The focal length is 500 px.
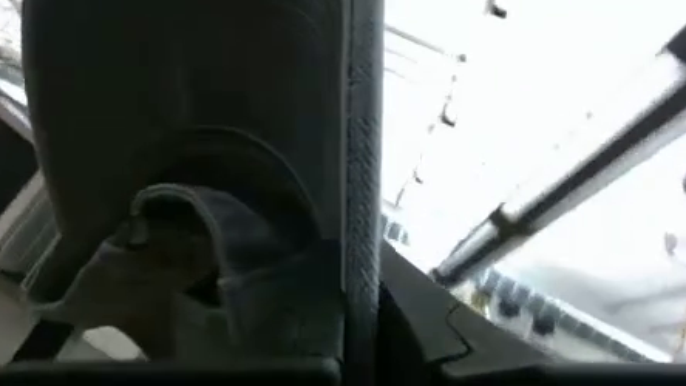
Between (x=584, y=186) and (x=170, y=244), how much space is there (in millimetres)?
1606

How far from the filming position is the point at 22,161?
2841 mm

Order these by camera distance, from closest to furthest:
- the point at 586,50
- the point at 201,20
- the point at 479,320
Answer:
the point at 479,320
the point at 201,20
the point at 586,50

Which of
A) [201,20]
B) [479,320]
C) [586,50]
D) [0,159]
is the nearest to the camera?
[479,320]

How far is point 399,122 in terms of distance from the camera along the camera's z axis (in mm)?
3279

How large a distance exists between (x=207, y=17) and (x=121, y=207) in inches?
2.56

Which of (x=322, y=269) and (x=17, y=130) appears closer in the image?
(x=322, y=269)

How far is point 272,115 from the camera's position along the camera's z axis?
0.476 ft

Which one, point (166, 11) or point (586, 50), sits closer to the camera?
point (166, 11)

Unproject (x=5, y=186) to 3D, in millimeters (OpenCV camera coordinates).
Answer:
(-2021, -39, 2780)

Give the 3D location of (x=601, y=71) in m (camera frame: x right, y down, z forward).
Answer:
(1.111, -0.526, 2.214)

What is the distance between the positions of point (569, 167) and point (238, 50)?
5.136ft

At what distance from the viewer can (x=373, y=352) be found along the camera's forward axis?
8.0 centimetres

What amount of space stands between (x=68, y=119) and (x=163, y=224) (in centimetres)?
4.4

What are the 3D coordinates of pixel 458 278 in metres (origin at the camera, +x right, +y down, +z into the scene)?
(0.629, 0.474, 2.836)

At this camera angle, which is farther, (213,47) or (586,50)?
(586,50)

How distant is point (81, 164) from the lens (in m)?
0.15

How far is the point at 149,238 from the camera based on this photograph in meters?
0.15

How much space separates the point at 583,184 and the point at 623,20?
0.85 metres

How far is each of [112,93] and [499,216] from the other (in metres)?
2.05

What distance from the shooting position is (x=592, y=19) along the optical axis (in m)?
2.03

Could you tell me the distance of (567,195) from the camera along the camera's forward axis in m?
1.63

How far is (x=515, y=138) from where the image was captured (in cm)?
281.9
